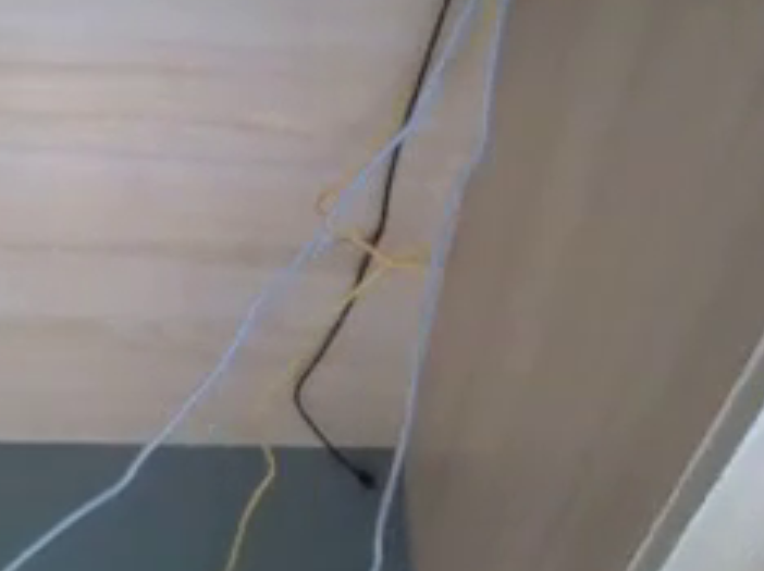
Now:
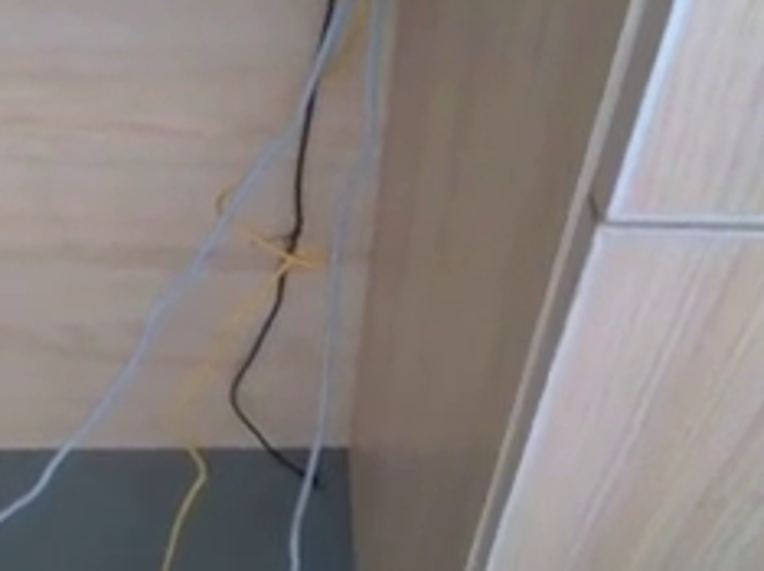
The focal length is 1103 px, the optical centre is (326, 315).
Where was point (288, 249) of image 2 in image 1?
[381, 251]
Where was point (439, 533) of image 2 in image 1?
[577, 535]
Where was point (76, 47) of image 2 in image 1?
[182, 44]
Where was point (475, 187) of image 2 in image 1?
[652, 199]
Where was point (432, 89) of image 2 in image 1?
[573, 100]
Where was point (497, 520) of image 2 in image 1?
[682, 524]
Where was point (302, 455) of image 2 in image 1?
[358, 454]
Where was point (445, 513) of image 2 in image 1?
[591, 516]
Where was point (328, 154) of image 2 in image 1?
[419, 158]
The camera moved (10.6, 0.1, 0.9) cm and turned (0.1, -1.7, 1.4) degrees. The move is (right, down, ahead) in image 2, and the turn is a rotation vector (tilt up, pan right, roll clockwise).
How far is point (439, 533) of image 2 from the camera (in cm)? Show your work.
Same point in image 1: (577, 535)
Lens distortion: small
Corrected for the turn = (577, 535) rotated by (-0.1, 1.7, -1.4) degrees = (617, 532)
Parallax in x = 617 − 439 = 178 px
Pixels from centre = 617 − 326 = 291 px
Depth = (focal length × move right − pixels from centre × move ahead) ÷ parallax = (1103 × 10.6 − 291 × 0.9) ÷ 178 = (11691.8 − 261.9) ÷ 178 = 11429.9 ÷ 178 = 64.2 cm
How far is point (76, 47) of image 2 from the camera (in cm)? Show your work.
Same point in image 1: (182, 44)
Lens distortion: small
Corrected for the turn = (182, 44) rotated by (-0.1, 1.7, -1.4) degrees = (209, 50)
Parallax in x = 209 − 76 = 133 px
Pixels from centre = 209 − 326 = -117 px
Depth = (focal length × move right − pixels from centre × move ahead) ÷ parallax = (1103 × 10.6 − (-117) × 0.9) ÷ 133 = (11691.8 − (-105.3)) ÷ 133 = 11797.1 ÷ 133 = 88.7 cm
